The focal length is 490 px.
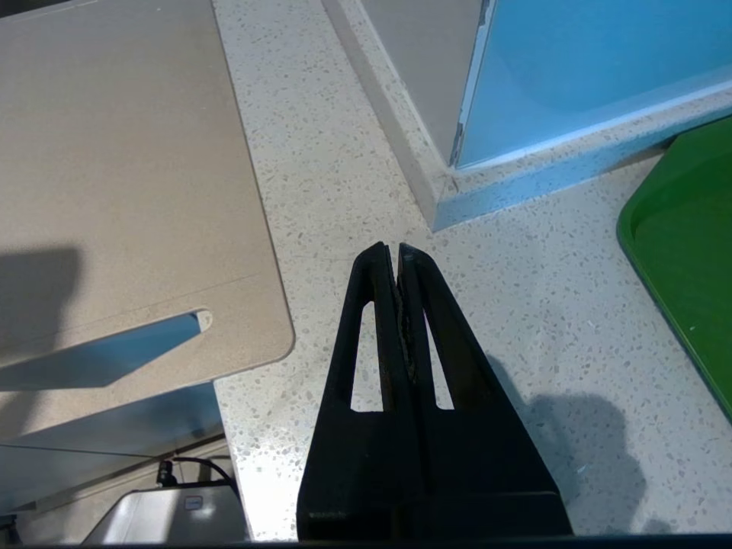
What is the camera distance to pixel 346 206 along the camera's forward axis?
35.2cm

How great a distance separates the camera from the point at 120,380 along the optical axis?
0.299 meters

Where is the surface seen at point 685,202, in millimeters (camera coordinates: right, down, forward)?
(214, -49, 336)

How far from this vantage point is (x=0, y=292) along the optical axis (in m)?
0.330

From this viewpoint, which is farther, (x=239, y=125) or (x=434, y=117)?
(x=239, y=125)

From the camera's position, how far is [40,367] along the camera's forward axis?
0.309 m

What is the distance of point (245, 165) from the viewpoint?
368mm

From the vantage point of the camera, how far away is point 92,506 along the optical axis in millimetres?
1019

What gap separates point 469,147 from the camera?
28.6 cm

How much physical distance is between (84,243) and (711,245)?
428 millimetres

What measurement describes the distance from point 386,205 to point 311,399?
144 mm

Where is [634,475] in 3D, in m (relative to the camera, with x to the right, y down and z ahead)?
(0.145, 0.109, 0.270)

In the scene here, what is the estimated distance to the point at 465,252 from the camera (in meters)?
0.330

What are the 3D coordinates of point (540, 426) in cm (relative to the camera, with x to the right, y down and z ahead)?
(9.9, 8.7, 28.3)

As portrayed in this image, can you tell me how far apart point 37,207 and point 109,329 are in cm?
12.6

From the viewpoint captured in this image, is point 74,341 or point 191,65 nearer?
point 74,341

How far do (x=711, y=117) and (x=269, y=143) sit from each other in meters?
0.307

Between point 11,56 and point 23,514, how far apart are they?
102.6cm

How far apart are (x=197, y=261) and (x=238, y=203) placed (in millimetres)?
52

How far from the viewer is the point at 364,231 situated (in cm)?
34.2
